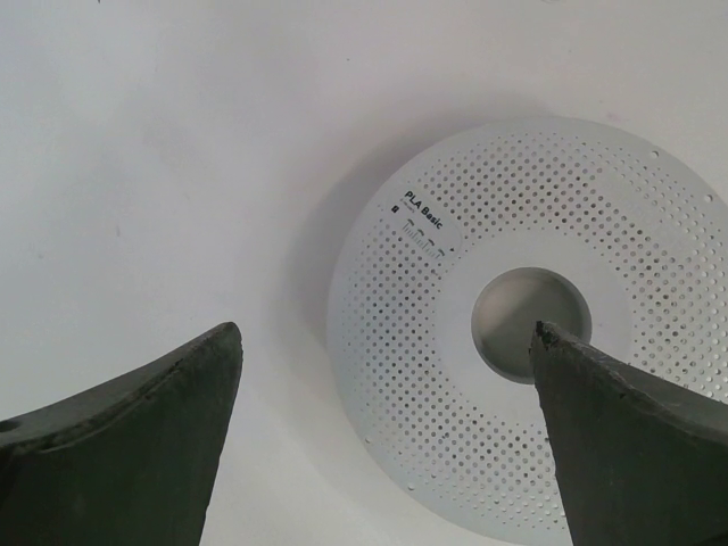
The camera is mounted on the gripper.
> Q: lateral offset of the spool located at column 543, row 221 from the end effector's fingertips. No need to be exact.
7 cm to the right to line up with the spool.
